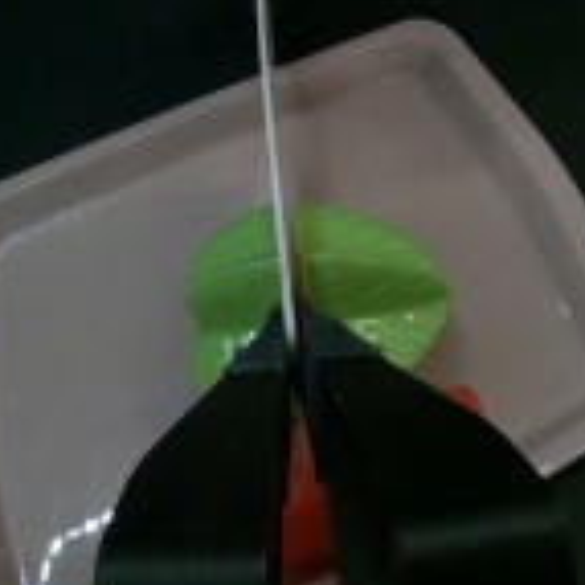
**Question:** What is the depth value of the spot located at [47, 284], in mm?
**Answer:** 218 mm

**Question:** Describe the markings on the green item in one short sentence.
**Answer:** It has pale vein-like lines and ridges, like those on a leaf.

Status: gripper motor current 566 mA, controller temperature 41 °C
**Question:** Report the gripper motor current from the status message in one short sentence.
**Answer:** The gripper motor current is 566 mA.

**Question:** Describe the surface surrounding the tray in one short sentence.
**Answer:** The tray is surrounded by a very dark, nearly black surface.

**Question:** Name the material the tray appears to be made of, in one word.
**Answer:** Plastic

